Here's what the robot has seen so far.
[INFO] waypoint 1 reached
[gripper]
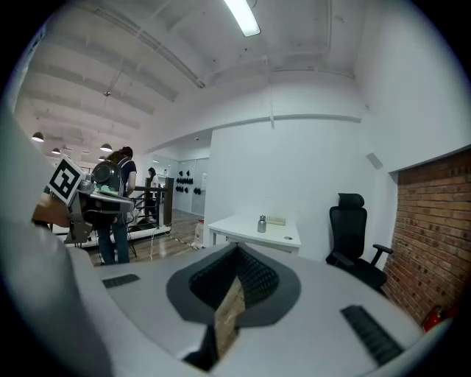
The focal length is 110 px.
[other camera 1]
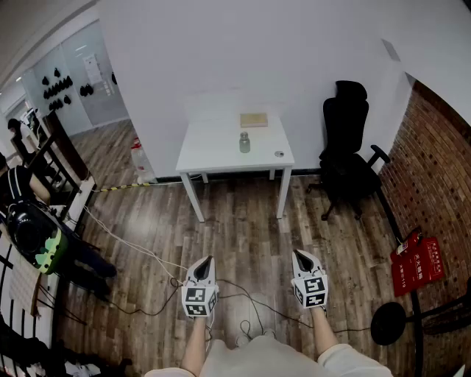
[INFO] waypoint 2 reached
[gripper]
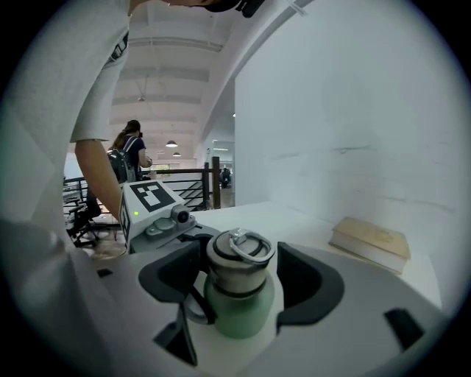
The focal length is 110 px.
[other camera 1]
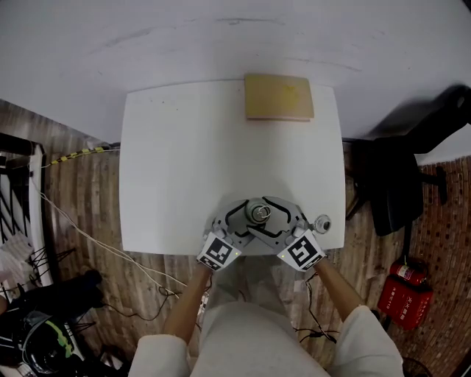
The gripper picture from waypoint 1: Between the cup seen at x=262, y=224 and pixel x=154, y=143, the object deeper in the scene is pixel x=154, y=143.
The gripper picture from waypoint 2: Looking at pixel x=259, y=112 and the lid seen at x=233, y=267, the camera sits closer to the lid seen at x=233, y=267.
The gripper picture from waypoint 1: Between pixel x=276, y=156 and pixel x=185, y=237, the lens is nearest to pixel x=276, y=156.
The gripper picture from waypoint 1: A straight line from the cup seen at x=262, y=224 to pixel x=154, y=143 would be 12.2 feet long.
